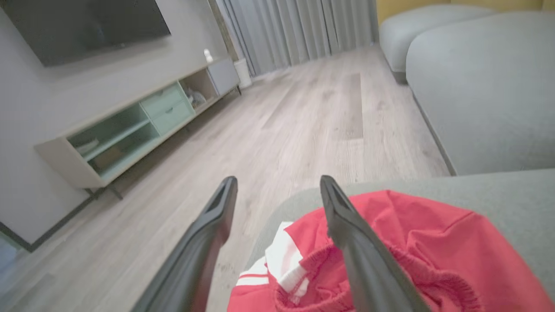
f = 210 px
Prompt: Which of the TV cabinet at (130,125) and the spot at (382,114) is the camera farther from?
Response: TV cabinet at (130,125)

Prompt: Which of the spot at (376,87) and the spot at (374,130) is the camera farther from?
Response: spot at (376,87)

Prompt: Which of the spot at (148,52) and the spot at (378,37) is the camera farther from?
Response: spot at (378,37)

